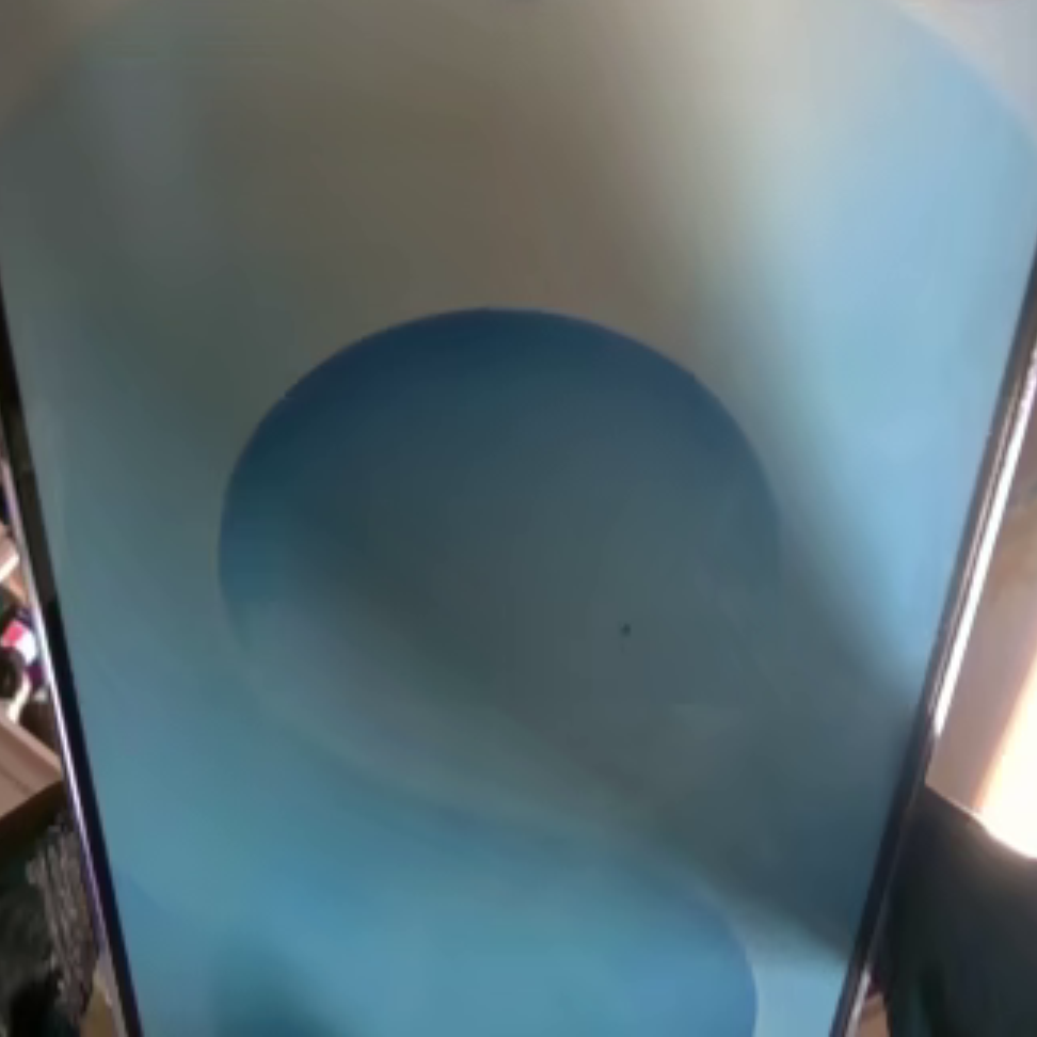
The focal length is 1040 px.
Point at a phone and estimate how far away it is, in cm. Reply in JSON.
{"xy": [513, 203], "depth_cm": 6.9}
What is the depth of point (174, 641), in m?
0.08
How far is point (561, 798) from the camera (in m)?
0.09
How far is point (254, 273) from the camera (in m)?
0.07
